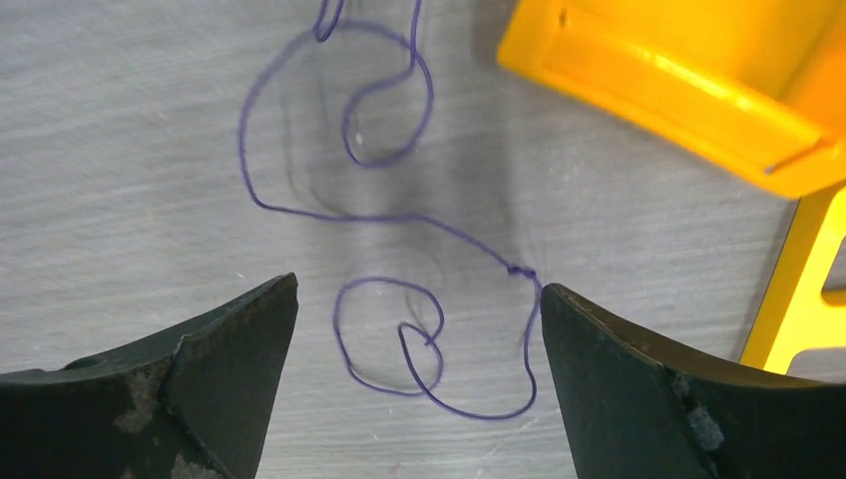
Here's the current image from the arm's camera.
### Figure out whether the orange bin at (598, 50) lies left or right of the hand. Use a full sentence.
The orange bin at (598, 50) lies to the gripper's right.

### How far away along the pointing direction is the orange bin at (598, 50) from the gripper fingertips? A rough figure will do. Use a full sentence.
Depth-wise, along the approach, the orange bin at (598, 50) lies in front of the fingers by 5 centimeters.

